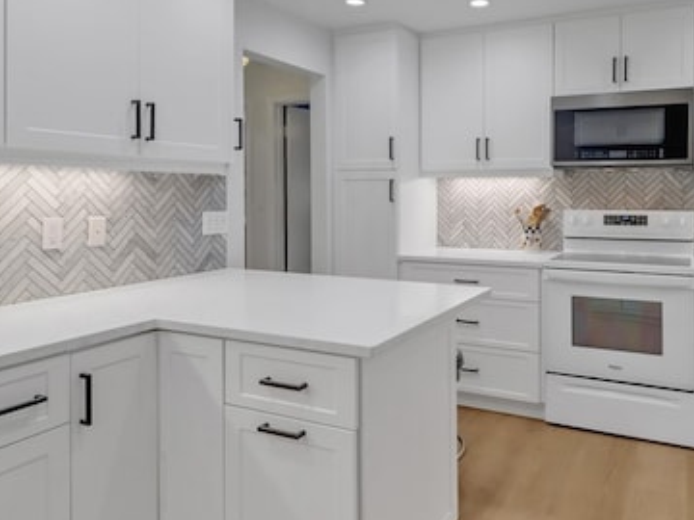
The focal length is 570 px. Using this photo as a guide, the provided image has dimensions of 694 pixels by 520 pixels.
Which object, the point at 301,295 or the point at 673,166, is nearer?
the point at 301,295

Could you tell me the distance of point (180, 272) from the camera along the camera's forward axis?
110 inches

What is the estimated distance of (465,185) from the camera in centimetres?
405

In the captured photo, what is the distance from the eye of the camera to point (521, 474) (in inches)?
104

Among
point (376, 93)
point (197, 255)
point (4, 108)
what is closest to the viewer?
point (4, 108)

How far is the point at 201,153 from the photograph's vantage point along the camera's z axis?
2.50m

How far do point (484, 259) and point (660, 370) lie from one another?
1.14m

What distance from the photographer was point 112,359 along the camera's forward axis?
1.79m

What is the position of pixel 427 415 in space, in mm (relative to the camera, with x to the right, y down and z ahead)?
(268, 501, 1867)

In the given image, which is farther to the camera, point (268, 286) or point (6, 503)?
point (268, 286)

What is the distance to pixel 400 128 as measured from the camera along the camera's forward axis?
11.9 ft

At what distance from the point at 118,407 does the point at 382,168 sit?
2.33 meters

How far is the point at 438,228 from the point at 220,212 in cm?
179

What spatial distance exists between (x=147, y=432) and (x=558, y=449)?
2005mm

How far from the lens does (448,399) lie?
6.63 feet

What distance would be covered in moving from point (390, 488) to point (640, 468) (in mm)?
1619

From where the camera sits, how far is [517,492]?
249 centimetres

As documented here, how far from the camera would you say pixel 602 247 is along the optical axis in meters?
3.28

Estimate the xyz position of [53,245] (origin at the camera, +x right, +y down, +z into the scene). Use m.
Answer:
(-1.07, -0.06, 2.28)

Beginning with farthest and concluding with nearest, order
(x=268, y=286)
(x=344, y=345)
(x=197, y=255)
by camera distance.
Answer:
(x=197, y=255) > (x=268, y=286) > (x=344, y=345)

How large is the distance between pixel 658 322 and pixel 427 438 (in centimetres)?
168

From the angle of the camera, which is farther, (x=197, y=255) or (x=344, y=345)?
(x=197, y=255)

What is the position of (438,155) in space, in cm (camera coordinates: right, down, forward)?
(63, -72, 381)
